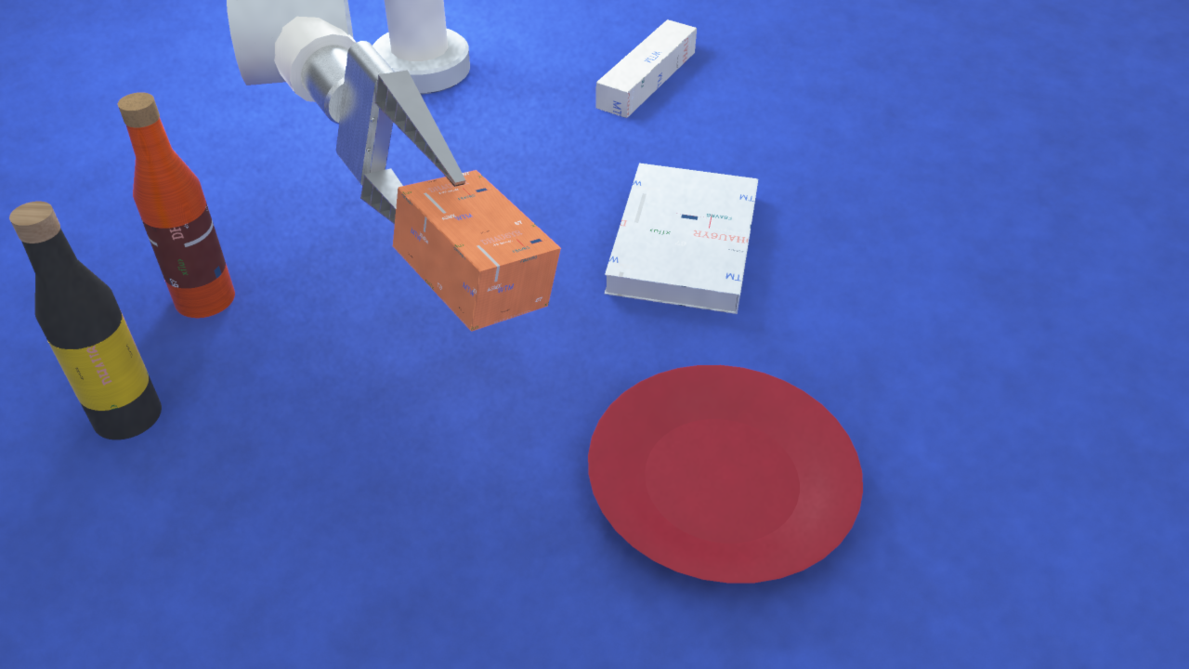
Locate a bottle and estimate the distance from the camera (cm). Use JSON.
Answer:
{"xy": [85, 330], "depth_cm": 80.1}

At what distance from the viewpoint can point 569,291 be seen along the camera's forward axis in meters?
1.041

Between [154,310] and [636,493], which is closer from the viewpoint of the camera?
[636,493]

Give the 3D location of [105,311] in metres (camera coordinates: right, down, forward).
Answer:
(-0.398, -0.019, 0.808)

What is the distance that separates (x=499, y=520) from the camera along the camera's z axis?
83.4 cm

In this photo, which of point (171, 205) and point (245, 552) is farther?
point (171, 205)

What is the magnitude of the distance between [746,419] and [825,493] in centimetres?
10.5

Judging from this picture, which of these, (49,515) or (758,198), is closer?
(49,515)

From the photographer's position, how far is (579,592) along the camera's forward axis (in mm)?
786

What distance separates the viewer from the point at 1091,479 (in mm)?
874

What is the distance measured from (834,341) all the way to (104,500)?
0.686m

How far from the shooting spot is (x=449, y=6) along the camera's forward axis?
149.5 centimetres

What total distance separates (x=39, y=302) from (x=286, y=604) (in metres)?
0.310

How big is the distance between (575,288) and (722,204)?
19.9 centimetres

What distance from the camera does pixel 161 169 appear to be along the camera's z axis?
0.894 m

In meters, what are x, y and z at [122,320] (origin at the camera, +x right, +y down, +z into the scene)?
(-0.398, -0.012, 0.836)

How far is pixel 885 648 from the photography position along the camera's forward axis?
0.756m

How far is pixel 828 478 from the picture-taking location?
855mm
